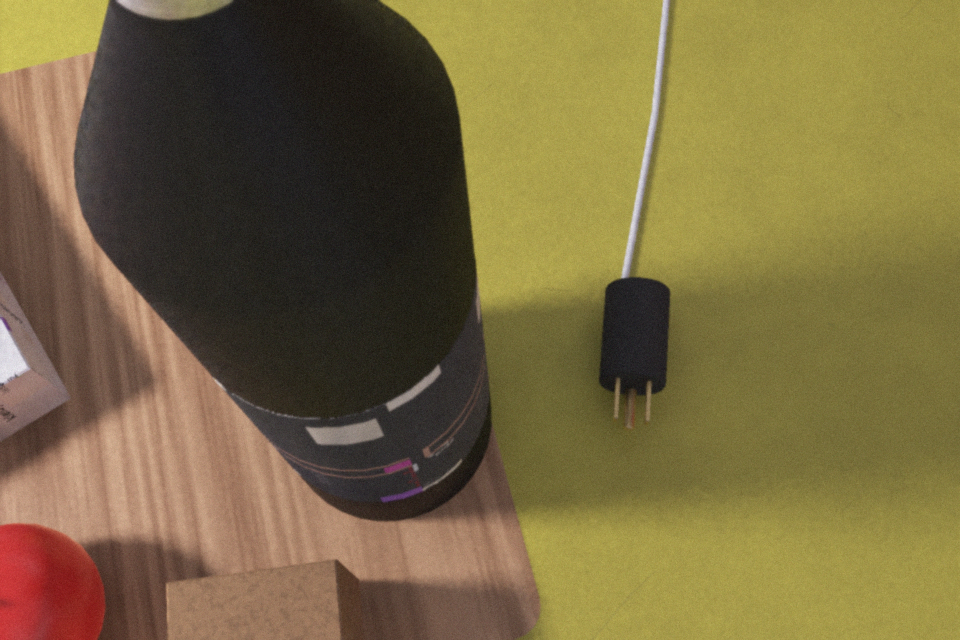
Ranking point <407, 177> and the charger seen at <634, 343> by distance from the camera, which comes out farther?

The charger seen at <634, 343>

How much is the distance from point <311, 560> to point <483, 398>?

0.109 m

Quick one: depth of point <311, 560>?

0.438 m

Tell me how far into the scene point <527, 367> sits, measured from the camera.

0.464 m

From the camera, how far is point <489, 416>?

0.435 m

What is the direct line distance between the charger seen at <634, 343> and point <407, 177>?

0.228 m

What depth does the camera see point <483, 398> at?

0.393 m

